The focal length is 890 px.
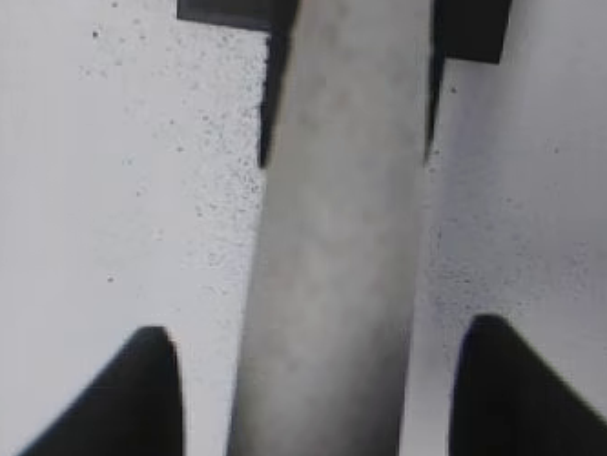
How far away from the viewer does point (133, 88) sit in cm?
22.1

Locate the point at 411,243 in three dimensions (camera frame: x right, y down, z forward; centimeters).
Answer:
(1.1, 0.2, 8.7)

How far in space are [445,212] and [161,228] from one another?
7.4cm

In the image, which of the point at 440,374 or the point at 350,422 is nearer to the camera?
the point at 350,422

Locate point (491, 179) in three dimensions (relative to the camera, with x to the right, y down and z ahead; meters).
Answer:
(0.048, -0.012, 0.226)

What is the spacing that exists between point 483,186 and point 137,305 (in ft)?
0.318

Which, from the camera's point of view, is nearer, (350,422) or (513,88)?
(350,422)

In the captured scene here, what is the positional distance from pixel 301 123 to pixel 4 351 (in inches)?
7.34

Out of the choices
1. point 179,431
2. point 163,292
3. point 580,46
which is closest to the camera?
point 179,431

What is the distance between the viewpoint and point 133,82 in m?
0.220

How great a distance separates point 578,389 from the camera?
247mm

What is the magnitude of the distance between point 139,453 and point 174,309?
0.483ft

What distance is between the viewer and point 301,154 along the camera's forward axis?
0.085m

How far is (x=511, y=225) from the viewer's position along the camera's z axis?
0.230 m

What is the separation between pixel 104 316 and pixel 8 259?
29mm

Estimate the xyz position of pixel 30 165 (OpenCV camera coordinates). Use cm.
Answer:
(-6.9, -1.6, 22.8)

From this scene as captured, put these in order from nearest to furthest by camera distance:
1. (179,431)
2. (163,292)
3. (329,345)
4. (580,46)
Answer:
(329,345) → (179,431) → (580,46) → (163,292)

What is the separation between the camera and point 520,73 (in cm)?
21.6

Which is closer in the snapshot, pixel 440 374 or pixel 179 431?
pixel 179 431

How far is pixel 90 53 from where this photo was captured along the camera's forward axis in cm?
21.8

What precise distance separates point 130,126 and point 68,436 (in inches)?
5.63

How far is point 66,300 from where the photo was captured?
24.2cm

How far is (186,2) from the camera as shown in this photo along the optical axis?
0.688ft
